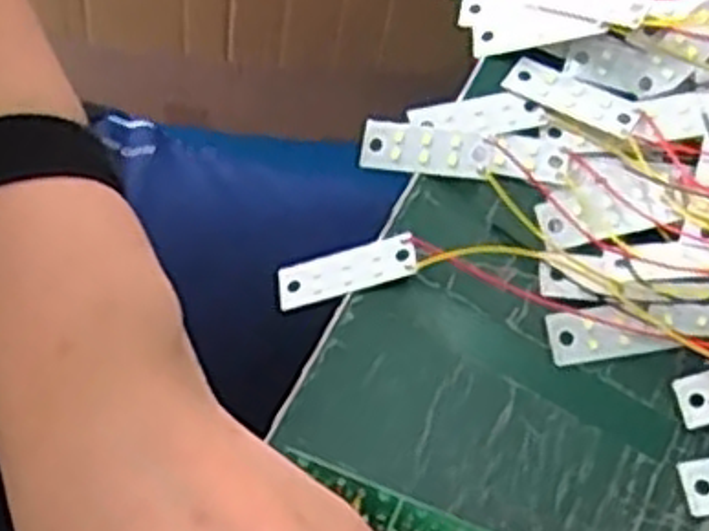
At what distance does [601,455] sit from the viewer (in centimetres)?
32.3

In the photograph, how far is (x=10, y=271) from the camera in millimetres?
251

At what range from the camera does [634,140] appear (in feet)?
1.160

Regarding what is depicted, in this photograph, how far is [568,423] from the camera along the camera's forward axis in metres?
0.326

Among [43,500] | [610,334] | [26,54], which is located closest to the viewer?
[43,500]

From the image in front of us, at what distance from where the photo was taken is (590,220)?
13.68 inches

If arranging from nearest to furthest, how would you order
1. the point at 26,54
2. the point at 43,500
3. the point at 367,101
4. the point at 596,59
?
1. the point at 43,500
2. the point at 26,54
3. the point at 596,59
4. the point at 367,101

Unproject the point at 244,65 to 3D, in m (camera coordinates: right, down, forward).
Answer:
(-0.097, -0.178, 0.915)

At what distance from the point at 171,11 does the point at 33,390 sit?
2.232 feet

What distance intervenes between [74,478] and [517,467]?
0.138 metres

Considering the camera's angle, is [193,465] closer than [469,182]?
Yes

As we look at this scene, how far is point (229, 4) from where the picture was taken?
877 mm

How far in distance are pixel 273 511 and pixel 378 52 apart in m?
0.691

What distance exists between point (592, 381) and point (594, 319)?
19 mm

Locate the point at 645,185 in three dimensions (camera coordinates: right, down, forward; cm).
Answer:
(9.5, -2.6, 34.7)

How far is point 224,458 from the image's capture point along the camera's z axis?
0.253 metres

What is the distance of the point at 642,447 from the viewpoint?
0.325m

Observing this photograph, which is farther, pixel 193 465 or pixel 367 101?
pixel 367 101

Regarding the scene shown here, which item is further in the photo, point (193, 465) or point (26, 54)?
point (26, 54)

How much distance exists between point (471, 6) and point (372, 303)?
0.124m

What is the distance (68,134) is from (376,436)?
0.415 ft

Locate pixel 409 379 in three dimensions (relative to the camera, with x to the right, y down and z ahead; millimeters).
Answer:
(17, 35, 324)

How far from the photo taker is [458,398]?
1.066 ft
